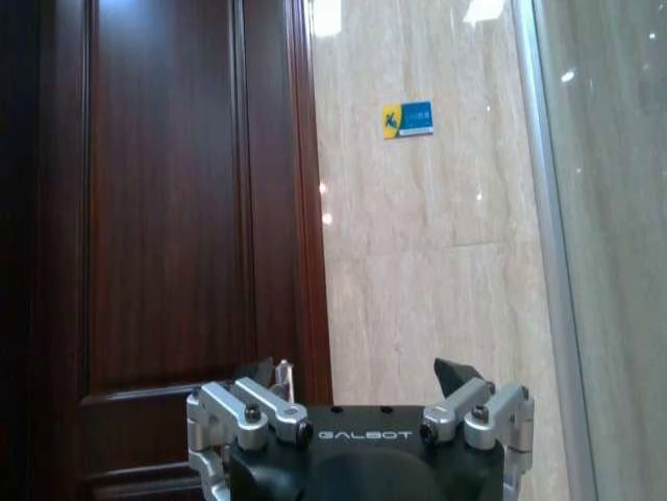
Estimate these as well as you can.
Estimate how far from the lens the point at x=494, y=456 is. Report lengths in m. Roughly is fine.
about 0.12 metres

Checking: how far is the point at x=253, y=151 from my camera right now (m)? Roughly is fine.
about 0.88 metres

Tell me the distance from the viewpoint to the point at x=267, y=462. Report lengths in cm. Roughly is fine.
about 11 centimetres

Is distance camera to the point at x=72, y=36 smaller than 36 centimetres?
no

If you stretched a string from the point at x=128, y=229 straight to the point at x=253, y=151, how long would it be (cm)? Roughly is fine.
about 35 centimetres

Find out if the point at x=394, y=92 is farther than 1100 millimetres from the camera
no

